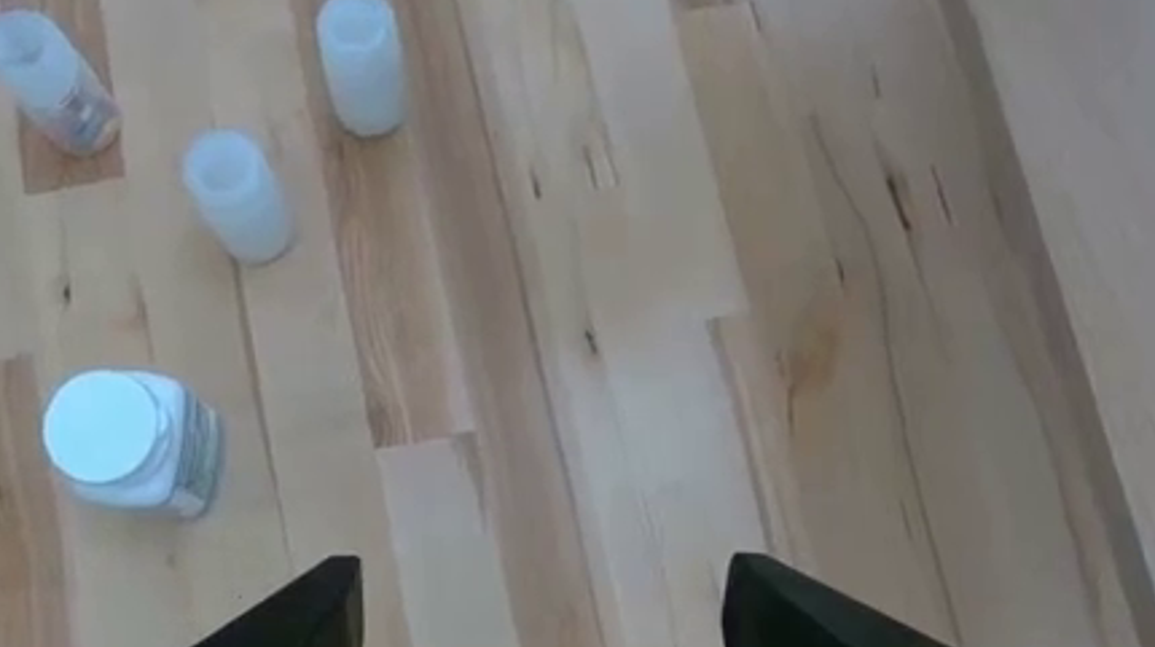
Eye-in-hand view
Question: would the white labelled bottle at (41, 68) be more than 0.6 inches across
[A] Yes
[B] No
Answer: A

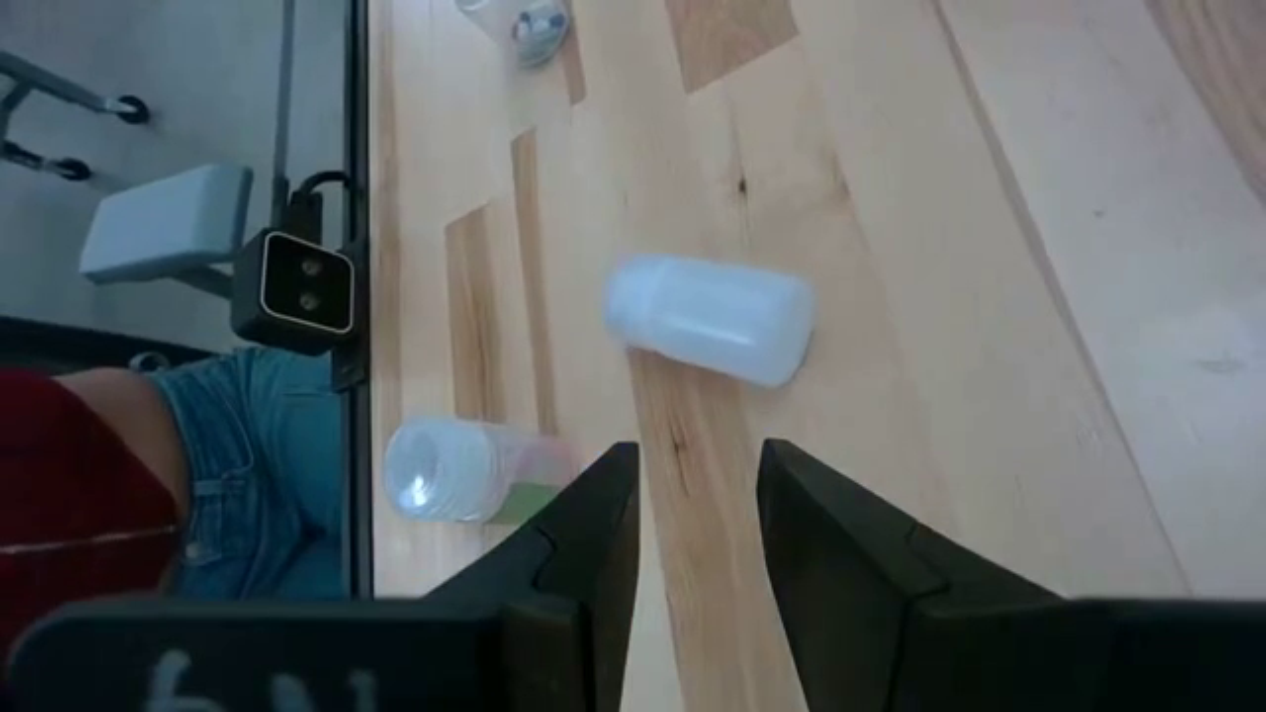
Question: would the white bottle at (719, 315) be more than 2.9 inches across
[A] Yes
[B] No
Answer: B

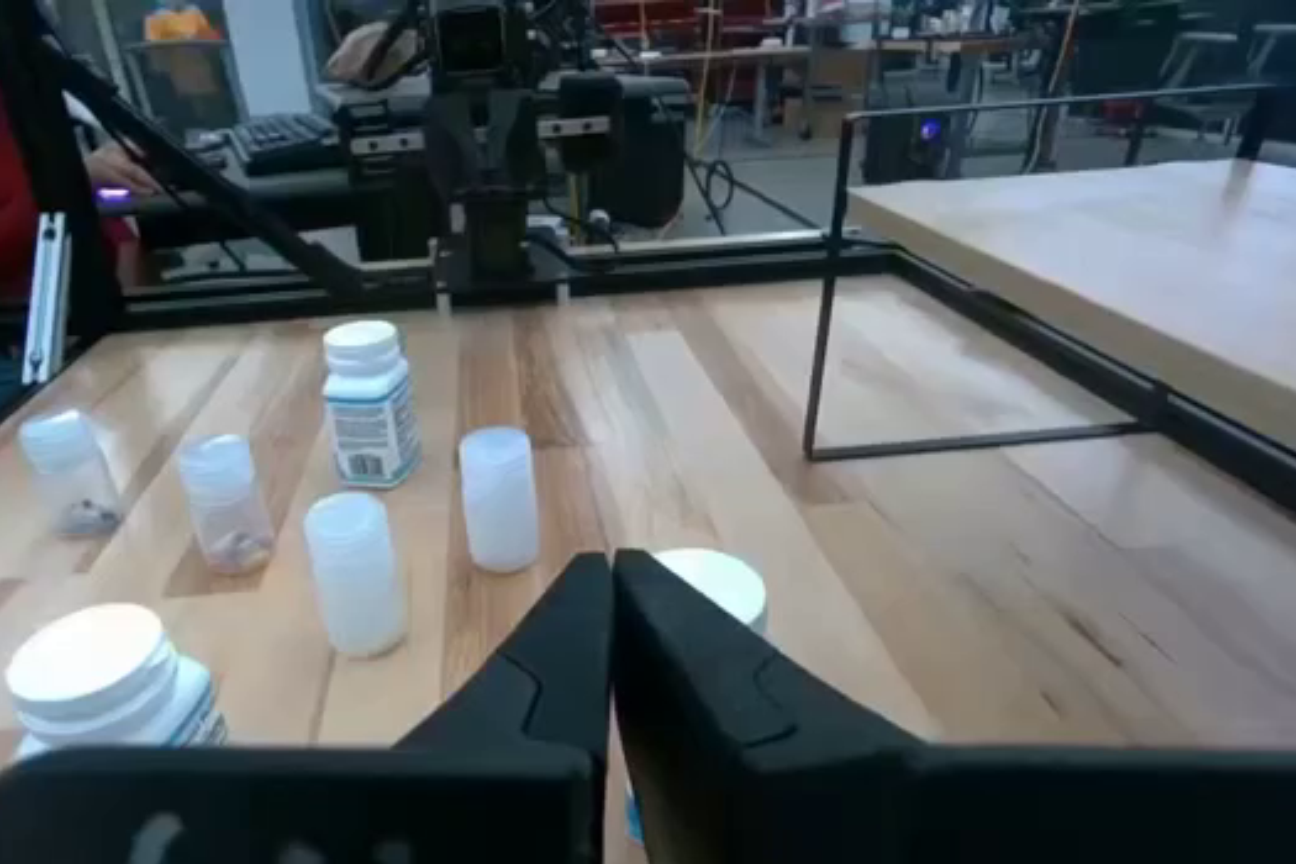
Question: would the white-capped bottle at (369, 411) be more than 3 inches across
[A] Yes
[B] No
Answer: B

